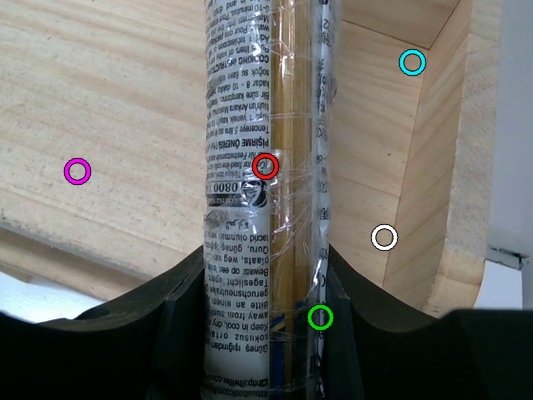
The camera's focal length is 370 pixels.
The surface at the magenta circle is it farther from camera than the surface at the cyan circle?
nope
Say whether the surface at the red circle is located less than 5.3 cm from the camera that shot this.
nope
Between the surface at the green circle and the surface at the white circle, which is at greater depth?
The surface at the white circle is further away.
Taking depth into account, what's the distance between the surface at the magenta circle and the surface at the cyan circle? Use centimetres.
About 19.4 cm apart.
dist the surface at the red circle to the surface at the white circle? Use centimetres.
approx 9.8 cm
